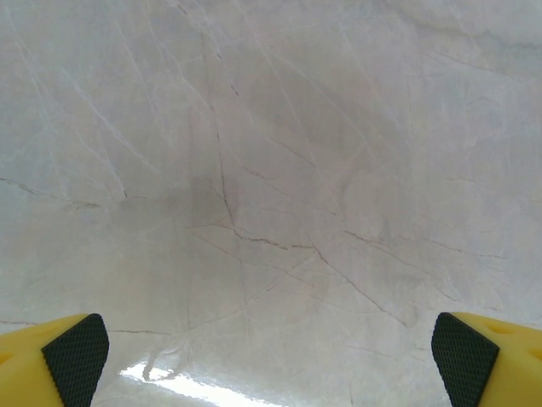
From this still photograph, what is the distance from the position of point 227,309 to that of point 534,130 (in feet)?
0.58

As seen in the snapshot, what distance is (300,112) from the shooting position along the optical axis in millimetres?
148

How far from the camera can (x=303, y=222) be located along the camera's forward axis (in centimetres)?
14.8

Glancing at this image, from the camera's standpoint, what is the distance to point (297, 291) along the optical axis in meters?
0.15

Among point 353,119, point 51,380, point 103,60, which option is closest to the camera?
point 51,380

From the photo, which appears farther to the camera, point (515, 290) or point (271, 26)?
point (515, 290)

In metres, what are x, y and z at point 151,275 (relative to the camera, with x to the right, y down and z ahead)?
(-0.049, 0.029, 0.135)

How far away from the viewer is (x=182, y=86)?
0.14 meters

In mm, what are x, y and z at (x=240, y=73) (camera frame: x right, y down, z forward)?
(-13, -55, 142)

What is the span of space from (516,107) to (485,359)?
0.15 meters

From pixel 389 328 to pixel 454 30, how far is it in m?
0.15

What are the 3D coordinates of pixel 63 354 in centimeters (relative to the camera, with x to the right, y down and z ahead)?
(-4.7, 3.4, 7.4)

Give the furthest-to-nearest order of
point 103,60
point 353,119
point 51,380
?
point 353,119 → point 103,60 → point 51,380

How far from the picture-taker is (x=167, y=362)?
13.6 cm

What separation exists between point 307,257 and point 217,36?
0.335ft

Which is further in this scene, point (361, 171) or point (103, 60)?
point (361, 171)

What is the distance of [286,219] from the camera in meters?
0.15

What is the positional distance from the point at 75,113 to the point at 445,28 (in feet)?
0.56

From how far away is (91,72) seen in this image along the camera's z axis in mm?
131

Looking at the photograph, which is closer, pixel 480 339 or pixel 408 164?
pixel 480 339

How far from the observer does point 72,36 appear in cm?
12.9

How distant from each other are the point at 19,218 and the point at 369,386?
165 millimetres

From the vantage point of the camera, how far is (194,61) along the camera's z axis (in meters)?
0.14
